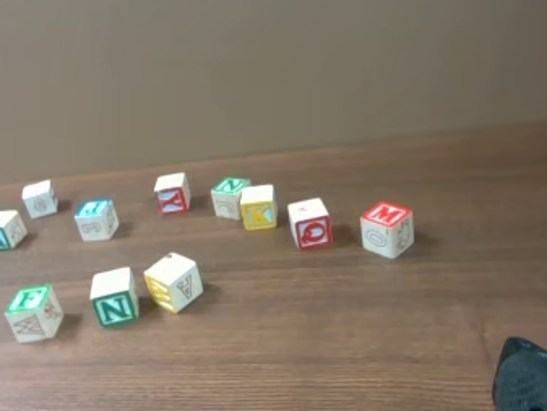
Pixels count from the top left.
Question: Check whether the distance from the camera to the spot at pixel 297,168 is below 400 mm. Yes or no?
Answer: No

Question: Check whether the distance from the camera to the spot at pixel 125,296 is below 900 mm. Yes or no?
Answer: Yes

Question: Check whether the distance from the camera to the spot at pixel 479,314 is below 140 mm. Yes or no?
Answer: No

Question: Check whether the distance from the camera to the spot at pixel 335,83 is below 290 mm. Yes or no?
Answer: No

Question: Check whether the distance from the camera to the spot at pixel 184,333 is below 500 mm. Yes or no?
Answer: Yes

